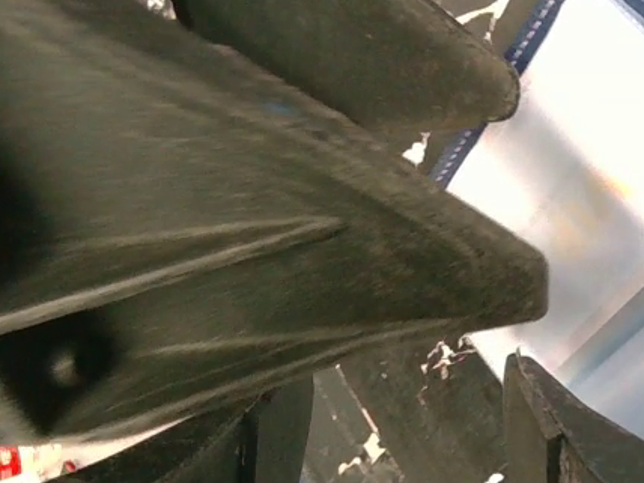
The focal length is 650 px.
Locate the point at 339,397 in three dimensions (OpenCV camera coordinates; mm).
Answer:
(8, 64, 266)

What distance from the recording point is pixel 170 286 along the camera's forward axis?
0.099m

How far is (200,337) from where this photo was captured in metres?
0.104

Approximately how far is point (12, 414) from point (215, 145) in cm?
4.6

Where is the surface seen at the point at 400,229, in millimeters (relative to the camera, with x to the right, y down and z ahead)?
(11, -2, 89)

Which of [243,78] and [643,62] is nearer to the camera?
[243,78]

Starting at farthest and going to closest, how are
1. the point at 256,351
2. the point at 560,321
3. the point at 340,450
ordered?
the point at 340,450
the point at 560,321
the point at 256,351

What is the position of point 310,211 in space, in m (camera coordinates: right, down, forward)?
(-0.001, -0.004, 0.089)

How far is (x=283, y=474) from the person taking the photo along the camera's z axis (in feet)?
0.386

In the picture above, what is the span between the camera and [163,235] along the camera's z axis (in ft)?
0.306

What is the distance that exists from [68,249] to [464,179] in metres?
0.115

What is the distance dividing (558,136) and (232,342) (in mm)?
96

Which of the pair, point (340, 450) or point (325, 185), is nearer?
point (325, 185)

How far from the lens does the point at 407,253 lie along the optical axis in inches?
3.59

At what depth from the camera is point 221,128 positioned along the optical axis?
0.081 meters

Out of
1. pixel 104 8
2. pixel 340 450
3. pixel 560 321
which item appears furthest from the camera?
pixel 340 450

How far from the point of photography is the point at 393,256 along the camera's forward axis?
0.092 metres

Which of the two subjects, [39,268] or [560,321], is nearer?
[39,268]

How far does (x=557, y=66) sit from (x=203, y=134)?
0.101m

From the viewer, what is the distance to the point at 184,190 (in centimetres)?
8.9

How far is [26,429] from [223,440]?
1.03 inches

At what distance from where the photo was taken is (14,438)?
0.315 ft

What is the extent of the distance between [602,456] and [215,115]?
0.207 ft
